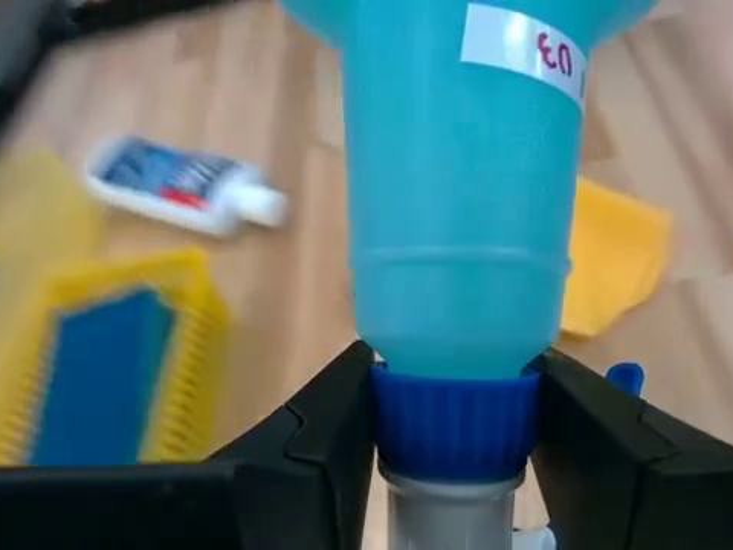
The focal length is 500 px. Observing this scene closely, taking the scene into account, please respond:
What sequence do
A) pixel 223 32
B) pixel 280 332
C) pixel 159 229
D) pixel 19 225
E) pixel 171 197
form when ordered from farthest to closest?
pixel 223 32
pixel 19 225
pixel 159 229
pixel 171 197
pixel 280 332

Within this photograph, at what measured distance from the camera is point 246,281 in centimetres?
36.3

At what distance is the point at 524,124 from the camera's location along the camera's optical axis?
7.6cm

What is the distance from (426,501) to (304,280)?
10.77 inches

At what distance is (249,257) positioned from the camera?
37.7cm

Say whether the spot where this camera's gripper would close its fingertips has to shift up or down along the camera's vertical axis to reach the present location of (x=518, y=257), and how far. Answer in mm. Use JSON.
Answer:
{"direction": "up", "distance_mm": 23}

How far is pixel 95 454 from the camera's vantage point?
252mm

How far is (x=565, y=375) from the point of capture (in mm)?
84

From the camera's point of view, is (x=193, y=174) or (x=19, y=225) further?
(x=19, y=225)

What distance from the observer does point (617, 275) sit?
0.894ft

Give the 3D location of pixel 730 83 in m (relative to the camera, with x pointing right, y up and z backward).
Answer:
(0.265, 0.140, -0.337)

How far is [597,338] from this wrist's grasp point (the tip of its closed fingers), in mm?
190

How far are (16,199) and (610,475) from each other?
23.45 inches

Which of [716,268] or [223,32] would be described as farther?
[223,32]

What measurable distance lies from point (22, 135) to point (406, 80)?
0.660m

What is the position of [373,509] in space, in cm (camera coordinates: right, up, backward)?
(0.4, -11.9, -25.0)

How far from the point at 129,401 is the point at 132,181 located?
211 millimetres

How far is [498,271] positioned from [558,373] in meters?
0.023

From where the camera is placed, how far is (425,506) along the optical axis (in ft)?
0.269

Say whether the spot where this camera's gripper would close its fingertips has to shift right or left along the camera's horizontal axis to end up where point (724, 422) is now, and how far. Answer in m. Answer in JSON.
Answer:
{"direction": "right", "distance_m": 0.153}

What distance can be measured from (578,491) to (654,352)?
21.5cm

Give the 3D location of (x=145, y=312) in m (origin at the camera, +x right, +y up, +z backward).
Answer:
(-0.129, -0.022, -0.301)

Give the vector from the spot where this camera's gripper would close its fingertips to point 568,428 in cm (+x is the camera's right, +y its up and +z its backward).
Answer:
(1.3, -0.4, 3.2)

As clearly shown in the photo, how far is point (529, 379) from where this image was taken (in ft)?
0.269

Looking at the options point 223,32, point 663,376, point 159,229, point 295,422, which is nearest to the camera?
point 295,422

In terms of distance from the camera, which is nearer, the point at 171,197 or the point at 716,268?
the point at 716,268

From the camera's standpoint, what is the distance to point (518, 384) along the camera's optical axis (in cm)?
8.0
